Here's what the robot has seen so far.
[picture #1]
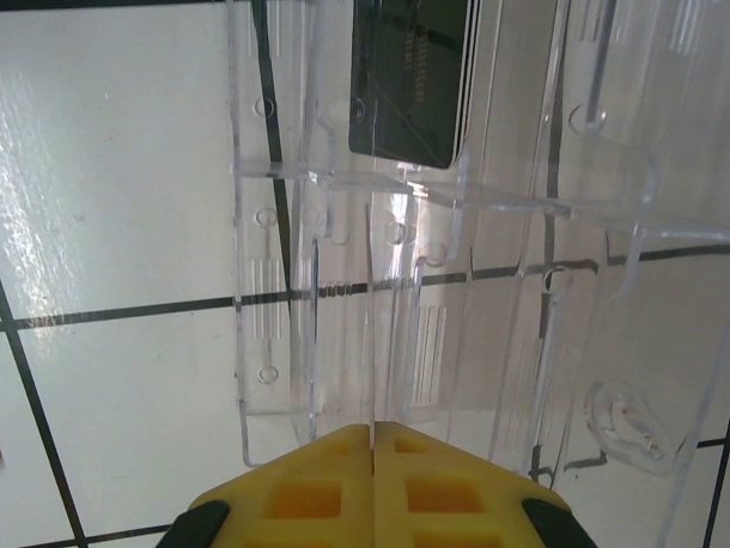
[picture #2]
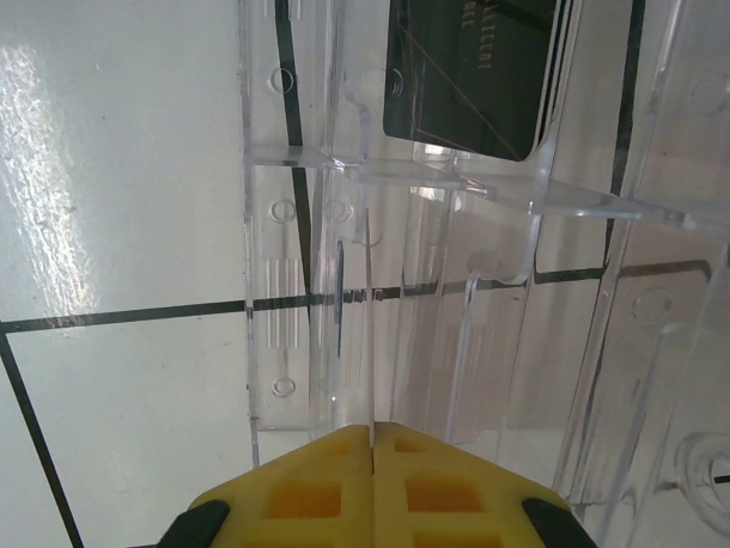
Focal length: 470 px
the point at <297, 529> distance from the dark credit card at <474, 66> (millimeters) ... 81
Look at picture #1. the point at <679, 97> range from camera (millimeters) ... 173
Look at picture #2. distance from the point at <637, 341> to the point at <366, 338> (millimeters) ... 99
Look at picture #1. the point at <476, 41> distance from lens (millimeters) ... 158
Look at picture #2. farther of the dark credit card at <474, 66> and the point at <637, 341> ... point at <637, 341>
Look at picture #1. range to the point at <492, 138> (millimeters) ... 168
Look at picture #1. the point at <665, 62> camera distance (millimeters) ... 169
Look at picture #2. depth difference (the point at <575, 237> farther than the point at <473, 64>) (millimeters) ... 67
